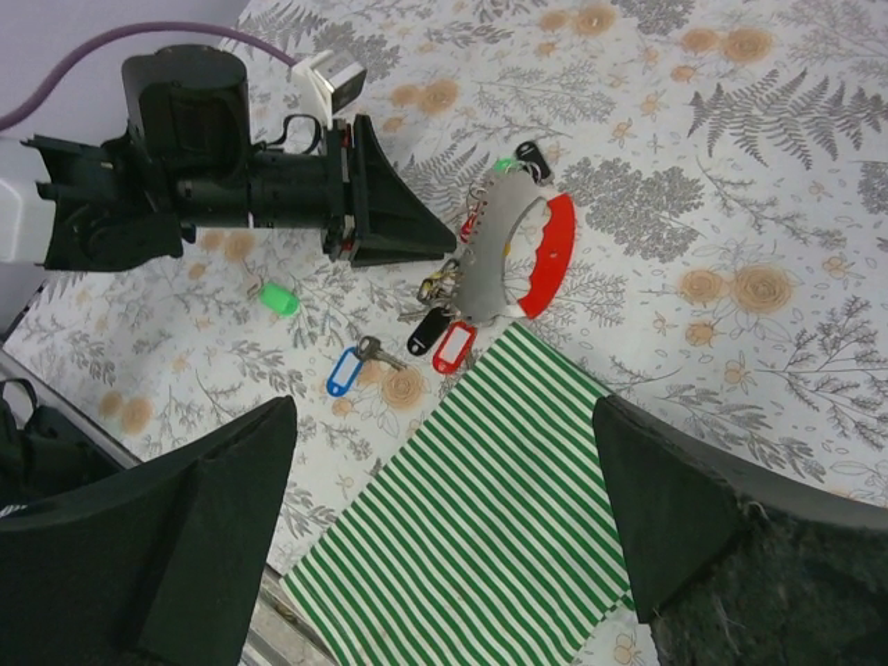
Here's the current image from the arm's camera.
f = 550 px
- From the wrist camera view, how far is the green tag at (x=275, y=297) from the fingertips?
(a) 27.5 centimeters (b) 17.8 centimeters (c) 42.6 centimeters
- (c) 42.6 centimeters
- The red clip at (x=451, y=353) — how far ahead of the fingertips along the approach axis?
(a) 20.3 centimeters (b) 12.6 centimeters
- (a) 20.3 centimeters
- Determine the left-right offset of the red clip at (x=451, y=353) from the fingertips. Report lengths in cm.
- 0.2 centimeters to the right
